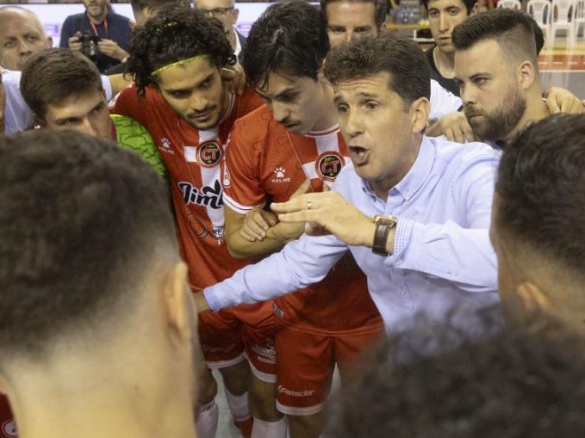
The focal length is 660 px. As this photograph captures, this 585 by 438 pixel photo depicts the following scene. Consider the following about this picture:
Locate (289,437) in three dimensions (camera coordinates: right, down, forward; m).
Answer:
(-0.02, 1.13, 3.35)

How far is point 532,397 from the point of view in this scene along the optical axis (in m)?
0.63

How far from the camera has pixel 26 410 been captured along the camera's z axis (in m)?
1.02

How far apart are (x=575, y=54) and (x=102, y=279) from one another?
51.7 ft

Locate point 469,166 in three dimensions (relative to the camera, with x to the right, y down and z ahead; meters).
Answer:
(0.71, -0.21, 2.59)

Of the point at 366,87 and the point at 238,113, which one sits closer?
the point at 366,87

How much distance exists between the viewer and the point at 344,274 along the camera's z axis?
306cm

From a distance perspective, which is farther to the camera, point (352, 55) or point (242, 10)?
point (242, 10)

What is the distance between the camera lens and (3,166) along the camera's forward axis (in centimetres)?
104

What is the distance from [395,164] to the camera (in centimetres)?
259

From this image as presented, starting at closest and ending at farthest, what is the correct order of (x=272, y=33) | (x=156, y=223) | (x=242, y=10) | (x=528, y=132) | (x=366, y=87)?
(x=156, y=223), (x=528, y=132), (x=366, y=87), (x=272, y=33), (x=242, y=10)

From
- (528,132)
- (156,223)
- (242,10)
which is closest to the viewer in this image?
(156,223)

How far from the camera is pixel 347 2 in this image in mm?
4138

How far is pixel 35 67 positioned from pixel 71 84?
0.75 ft

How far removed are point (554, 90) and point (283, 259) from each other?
1.92m

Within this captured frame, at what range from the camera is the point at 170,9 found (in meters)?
3.39

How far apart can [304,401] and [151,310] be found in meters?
2.31

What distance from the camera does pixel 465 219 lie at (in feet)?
8.31

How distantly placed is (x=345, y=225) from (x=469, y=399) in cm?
157

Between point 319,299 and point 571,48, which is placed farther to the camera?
point 571,48

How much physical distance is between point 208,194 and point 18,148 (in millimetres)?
2381

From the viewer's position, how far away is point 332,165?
3.14m

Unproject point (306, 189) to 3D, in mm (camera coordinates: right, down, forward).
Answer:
(63, -123, 2819)
